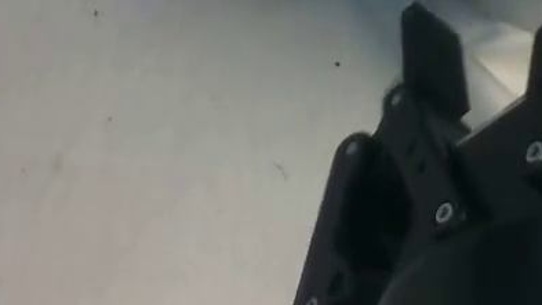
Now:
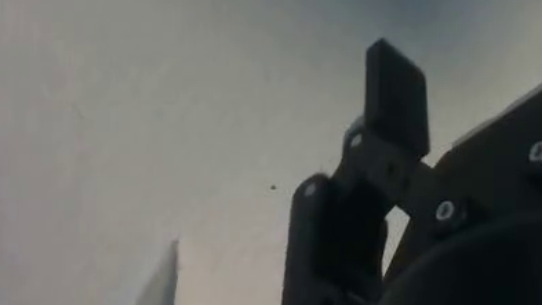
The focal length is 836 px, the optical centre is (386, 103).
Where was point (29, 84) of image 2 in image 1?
out of view
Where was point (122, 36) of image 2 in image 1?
out of view
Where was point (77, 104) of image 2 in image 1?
out of view
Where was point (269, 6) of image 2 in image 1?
[36, 250]
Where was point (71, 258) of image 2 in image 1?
out of view
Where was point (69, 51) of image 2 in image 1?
out of view
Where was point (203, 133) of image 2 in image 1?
out of view
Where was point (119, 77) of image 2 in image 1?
out of view
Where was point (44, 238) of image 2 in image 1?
out of view
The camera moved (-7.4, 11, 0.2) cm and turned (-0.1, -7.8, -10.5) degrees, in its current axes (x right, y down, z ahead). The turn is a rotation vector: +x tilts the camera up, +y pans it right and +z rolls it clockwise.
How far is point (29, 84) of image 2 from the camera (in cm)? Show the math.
Match in image 1: out of view, so can't triangulate
Estimated depth ≈ 48.7 cm
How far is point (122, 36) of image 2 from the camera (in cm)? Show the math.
Match in image 1: out of view, so can't triangulate
Estimated depth ≈ 49.0 cm
